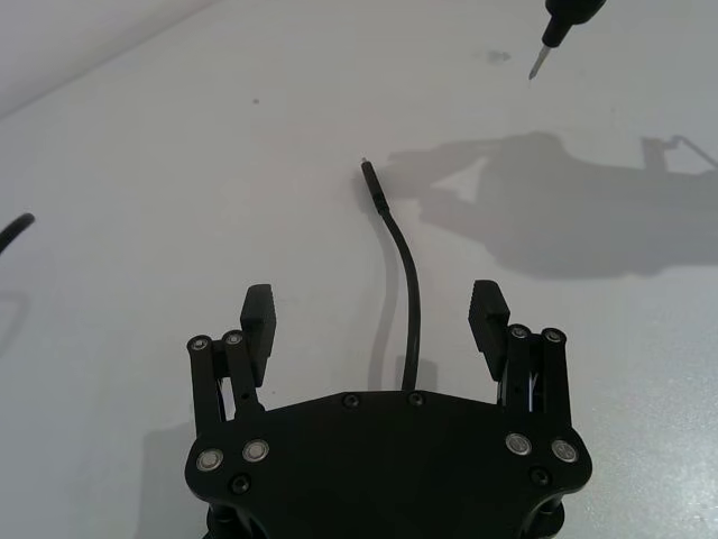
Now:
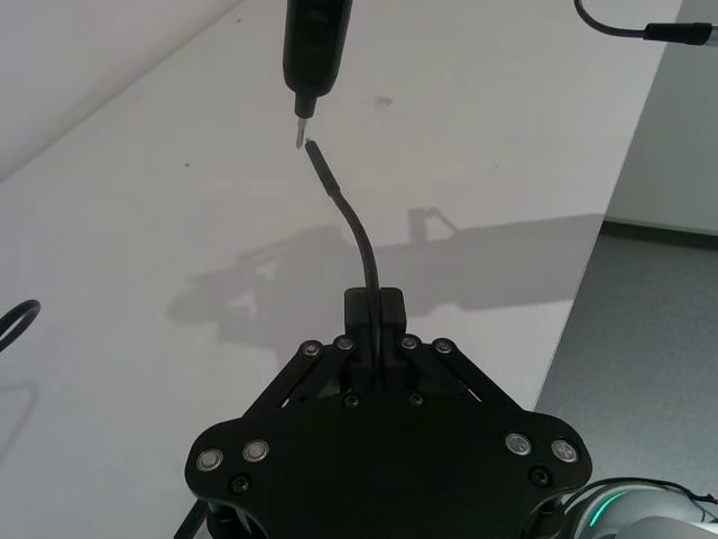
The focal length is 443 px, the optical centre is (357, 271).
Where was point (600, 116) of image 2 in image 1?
out of view
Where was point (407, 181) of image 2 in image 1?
[534, 148]
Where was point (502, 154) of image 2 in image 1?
[656, 128]
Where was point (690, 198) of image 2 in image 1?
out of view
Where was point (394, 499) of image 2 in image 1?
on the gripper
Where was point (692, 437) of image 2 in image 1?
out of view
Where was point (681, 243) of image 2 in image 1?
out of view
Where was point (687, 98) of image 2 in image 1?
out of view
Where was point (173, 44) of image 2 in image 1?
out of view
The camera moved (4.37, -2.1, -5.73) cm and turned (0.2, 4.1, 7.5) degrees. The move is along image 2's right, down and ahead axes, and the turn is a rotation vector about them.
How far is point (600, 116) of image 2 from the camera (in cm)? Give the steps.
In image 1: out of view, so can't triangulate
Depth ≈ 36.9 cm
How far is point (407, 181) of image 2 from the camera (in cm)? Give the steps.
In image 1: (534, 148)
Lens distortion: small
Corrected for the turn = (534, 148) rotated by (-0.2, -4.1, -7.5) degrees = (481, 133)
Shift in x = 481 - 407 = 74 px
Pixels from centre = 481 - 357 = 124 px
Depth = (focal length * move right - pixels from centre * move ahead) / shift = (443 * 4.37 - 124 * (-5.73)) / 74 = (1935.91 - (-710.52)) / 74 = 2646.43 / 74 = 35.8 cm
